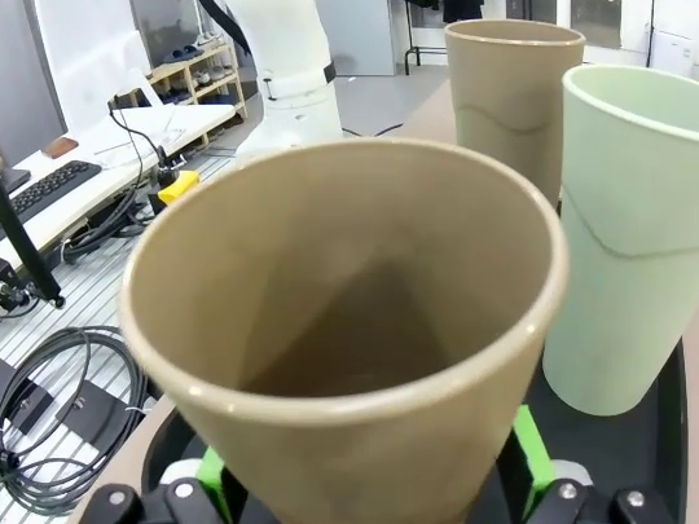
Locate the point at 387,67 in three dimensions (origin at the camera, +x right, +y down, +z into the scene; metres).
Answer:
(0.329, -1.699, 3.806)

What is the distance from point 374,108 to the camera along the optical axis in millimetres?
3224

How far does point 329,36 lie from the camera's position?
3828 millimetres

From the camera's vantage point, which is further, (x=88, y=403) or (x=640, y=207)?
(x=88, y=403)

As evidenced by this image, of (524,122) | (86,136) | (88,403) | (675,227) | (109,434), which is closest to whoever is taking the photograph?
(675,227)

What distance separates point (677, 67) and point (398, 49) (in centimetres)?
240.0

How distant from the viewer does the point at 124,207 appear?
26.22 inches

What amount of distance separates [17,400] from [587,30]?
164.71 inches

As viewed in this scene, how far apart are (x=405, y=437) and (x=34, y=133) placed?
365.9 cm

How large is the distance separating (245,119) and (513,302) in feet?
11.886

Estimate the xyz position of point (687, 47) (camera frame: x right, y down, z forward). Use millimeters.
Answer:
(2585, -1700, 2602)

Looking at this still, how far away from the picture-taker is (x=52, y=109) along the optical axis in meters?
2.871

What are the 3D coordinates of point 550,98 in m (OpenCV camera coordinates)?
(0.111, -0.092, 0.230)

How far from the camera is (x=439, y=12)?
11.869 feet

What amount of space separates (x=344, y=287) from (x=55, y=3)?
0.834 m

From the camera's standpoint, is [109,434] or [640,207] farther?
[109,434]

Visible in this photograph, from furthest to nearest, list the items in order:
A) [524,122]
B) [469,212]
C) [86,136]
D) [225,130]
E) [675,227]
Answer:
[225,130] > [86,136] > [524,122] > [675,227] > [469,212]

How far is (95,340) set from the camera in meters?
0.480

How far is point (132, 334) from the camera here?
2.98 inches

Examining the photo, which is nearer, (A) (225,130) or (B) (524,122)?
(B) (524,122)

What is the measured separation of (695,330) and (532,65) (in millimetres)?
201

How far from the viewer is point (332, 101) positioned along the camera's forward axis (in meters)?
0.665

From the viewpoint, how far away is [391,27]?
3.594 metres
